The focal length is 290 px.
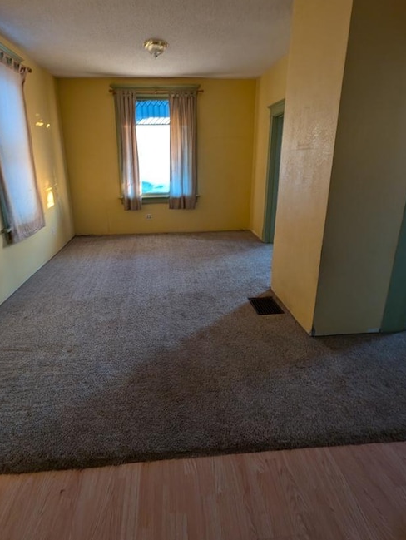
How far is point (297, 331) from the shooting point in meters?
2.35

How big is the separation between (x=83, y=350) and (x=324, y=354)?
168 centimetres

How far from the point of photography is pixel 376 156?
71.6 inches

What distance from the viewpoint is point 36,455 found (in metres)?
1.37

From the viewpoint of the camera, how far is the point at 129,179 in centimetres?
440

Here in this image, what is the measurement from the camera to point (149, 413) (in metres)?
1.61

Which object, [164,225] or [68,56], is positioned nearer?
[68,56]

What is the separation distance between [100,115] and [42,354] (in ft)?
12.0

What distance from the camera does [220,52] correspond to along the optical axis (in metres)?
3.09

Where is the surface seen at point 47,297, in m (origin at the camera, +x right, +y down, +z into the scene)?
(-1.54, 0.25, 2.77)

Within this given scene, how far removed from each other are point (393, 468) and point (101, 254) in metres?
3.55

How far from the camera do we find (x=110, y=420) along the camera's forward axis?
1564 mm

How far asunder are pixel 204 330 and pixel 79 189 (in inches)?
136

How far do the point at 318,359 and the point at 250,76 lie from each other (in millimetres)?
4065

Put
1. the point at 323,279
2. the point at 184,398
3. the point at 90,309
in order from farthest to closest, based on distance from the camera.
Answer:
1. the point at 90,309
2. the point at 323,279
3. the point at 184,398

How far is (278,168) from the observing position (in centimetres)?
412

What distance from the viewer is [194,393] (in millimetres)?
1757

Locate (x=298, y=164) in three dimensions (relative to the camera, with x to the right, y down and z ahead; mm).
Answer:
(739, -843, 2242)

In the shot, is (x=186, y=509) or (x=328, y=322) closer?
(x=186, y=509)

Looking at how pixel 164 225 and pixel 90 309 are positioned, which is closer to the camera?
pixel 90 309

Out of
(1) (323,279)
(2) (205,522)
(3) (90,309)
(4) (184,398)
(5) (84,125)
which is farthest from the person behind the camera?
(5) (84,125)

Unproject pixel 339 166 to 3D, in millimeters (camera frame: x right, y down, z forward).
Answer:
(851, -663, 1823)

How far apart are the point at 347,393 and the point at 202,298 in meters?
1.39
